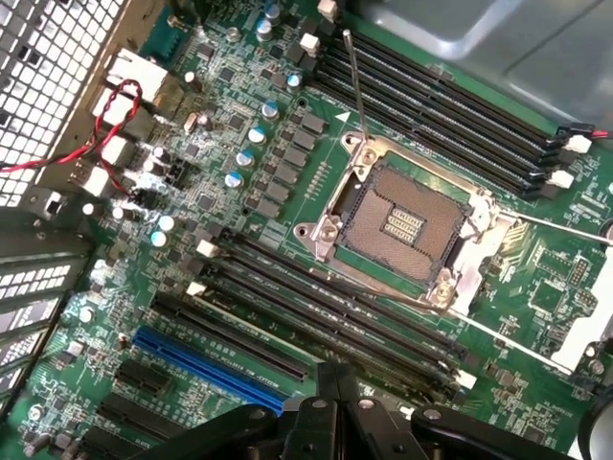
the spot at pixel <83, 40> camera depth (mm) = 154
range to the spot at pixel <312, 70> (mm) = 186
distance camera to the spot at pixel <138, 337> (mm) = 194
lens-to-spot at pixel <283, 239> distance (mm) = 205
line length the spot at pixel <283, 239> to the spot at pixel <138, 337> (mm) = 91
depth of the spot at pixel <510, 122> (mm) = 204
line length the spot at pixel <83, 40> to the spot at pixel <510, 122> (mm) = 210
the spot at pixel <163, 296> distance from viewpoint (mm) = 196
